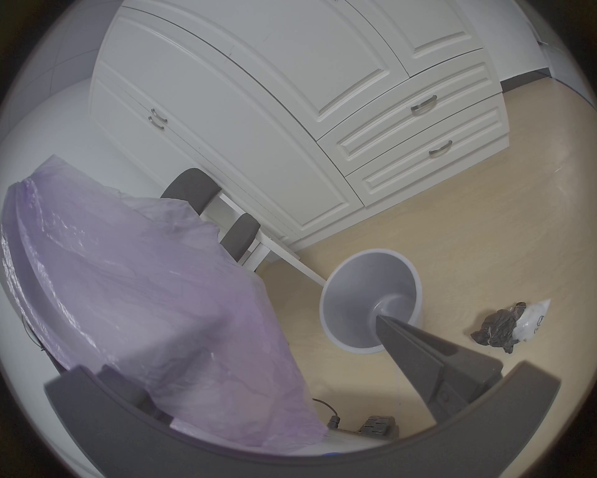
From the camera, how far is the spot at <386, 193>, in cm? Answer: 63.5
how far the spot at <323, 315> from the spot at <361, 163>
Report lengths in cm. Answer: 54.5
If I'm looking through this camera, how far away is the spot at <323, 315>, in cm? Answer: 34.9
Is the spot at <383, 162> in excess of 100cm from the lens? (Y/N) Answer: N
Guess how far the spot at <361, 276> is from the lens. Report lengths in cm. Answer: 41.8
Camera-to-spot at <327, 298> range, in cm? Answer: 38.4
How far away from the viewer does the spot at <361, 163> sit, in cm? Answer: 56.2
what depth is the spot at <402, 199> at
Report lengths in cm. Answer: 64.5
